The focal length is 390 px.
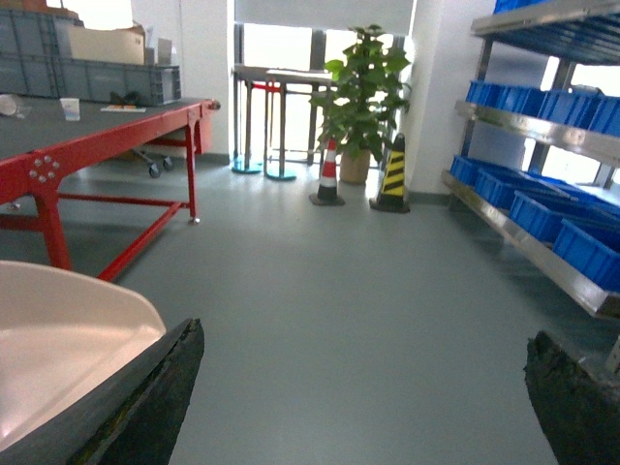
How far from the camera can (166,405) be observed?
0.08 meters

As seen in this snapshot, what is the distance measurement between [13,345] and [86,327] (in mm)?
44

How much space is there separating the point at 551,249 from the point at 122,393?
85.62 inches

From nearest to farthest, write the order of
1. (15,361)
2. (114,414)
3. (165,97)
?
(114,414) < (15,361) < (165,97)

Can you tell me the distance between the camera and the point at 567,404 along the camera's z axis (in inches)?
3.20

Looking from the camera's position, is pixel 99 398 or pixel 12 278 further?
pixel 12 278

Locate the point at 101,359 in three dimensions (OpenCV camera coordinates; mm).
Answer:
(-147, 81, 262)

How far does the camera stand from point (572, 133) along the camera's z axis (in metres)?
1.74

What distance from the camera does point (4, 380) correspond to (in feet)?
0.79

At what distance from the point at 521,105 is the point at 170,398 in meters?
2.56

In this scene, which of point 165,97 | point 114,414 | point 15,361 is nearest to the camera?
point 114,414

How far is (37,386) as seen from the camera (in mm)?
238

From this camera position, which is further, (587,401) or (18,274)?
(18,274)

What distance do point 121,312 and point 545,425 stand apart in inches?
10.99

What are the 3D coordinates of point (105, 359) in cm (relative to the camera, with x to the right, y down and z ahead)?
(-14.3, 8.1, 26.1)

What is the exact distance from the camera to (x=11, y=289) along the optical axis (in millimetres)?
279

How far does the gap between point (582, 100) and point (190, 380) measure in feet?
7.13

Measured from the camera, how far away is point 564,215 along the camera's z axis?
1.95 meters

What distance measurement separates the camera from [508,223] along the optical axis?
2.22 m

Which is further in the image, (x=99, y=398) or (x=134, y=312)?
(x=134, y=312)

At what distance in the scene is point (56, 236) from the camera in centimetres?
123.1

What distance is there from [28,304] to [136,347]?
0.286 ft

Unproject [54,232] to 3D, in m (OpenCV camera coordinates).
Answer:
(-0.834, -0.027, 1.225)
